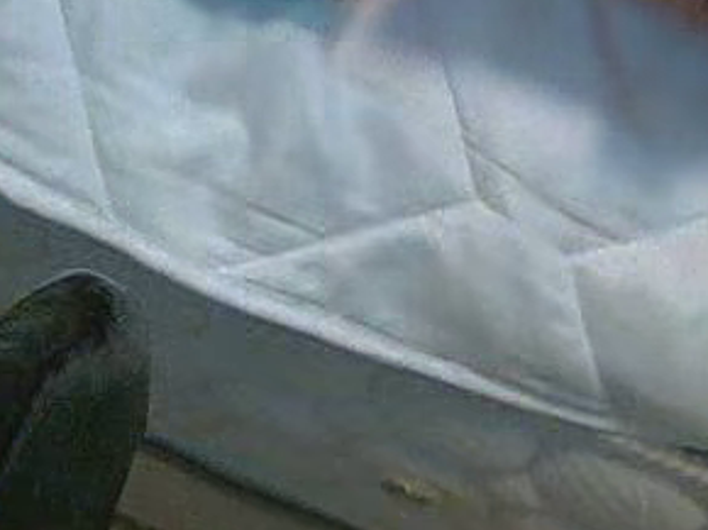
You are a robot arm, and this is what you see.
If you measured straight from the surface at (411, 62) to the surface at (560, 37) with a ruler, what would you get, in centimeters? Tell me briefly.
About 4.7cm apart.
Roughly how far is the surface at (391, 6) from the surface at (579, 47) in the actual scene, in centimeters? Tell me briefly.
6.0cm or so.
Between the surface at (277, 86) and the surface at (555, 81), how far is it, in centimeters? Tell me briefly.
About 8.7cm.
